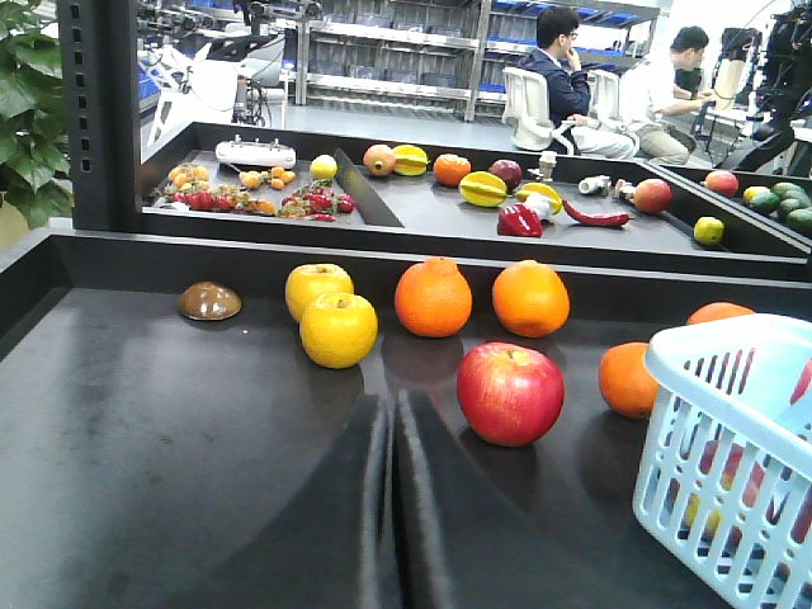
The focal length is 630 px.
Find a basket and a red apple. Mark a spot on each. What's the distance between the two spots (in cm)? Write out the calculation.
Basket: pixel (723, 495), depth ≈ 42.5 cm
Red apple: pixel (509, 383), depth ≈ 55.1 cm
Gap in the image plane ≈ 13.0 cm
Depth gap = 55.1 - 42.5 = 12.6 cm
Straight-line distance = sqrt(gap in the image plane^2 + depth gap^2) = sqrt(13.0^2 + 12.6^2) = 18.1 cm
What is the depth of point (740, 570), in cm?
42.4
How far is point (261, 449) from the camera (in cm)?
53.6
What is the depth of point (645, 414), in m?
0.633
